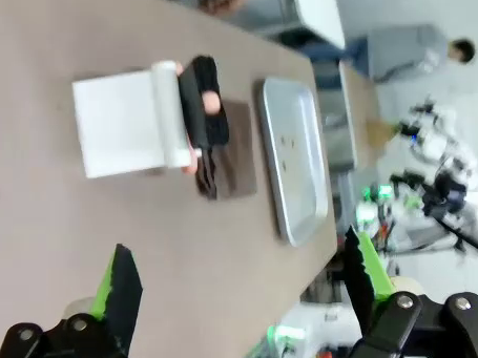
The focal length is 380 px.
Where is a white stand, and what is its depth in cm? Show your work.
Pixel: (131, 129)
Edge pixels: (123, 73), (138, 170)
Apparent size = sqrt((138 - 123)^2 + (170 - 73)^2) = 98 px
Physical size ≈ 10.3 cm
Distance from the camera = focal length * physical size / apparent size = 380 * 10.3 / 98 = 39.9 cm
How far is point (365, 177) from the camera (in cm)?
250.2
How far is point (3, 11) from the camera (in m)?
0.301
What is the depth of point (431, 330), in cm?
8.9
